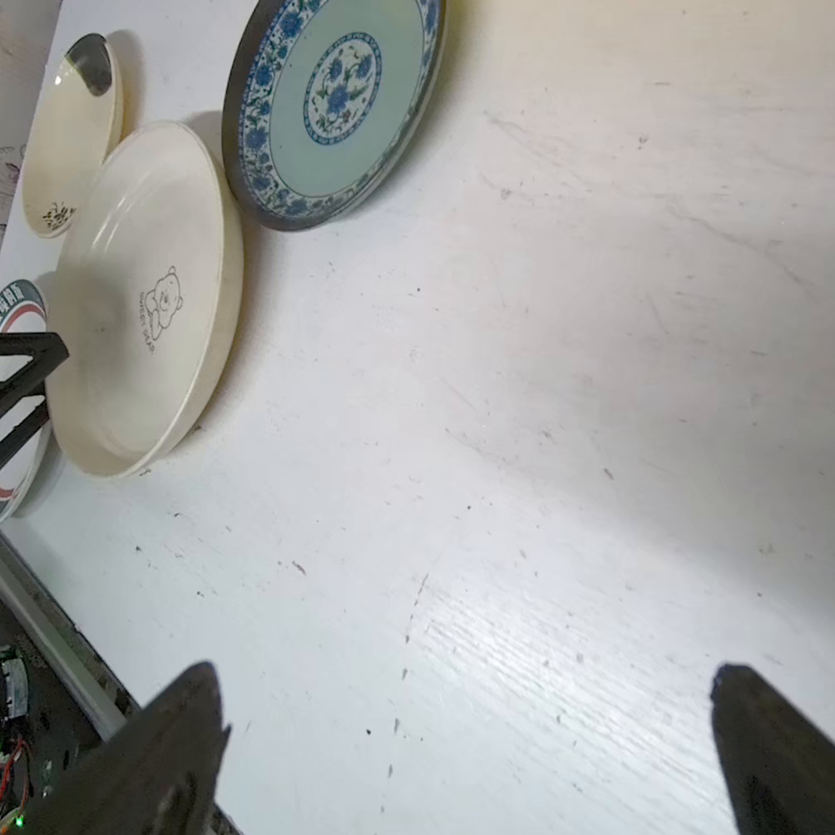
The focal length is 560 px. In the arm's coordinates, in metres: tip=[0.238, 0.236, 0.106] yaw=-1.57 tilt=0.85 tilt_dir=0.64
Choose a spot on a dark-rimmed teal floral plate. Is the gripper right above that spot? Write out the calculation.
Dark-rimmed teal floral plate: at (336, 69)
Spot straight below the gripper: (633, 597)
Offset right in the picture ≈ -0.133 m
Offset up in the picture ≈ 0.227 m
Picture right, in the arm's axes = (cos(yaw), sin(yaw)) = (cos(-1.57), sin(-1.57)) = (0.001, -1.000)
Picture up, in the arm's axes = (-sin(yaw), cos(yaw)) = (1.000, 0.001)
Move = offset right × picture right + offset up × picture up = -0.133 × (0.001, -1.000) + 0.227 × (1.000, 0.001) = (0.227, 0.133) m
Goal = tip + move = (0.238, 0.236) + (0.227, 0.133) = (0.465, 0.369) m
Distance to move = √(0.227² + 0.133²) = 0.263 m
Lined up (within 0.02 m)? 0.263 ≥ 0.02, so no
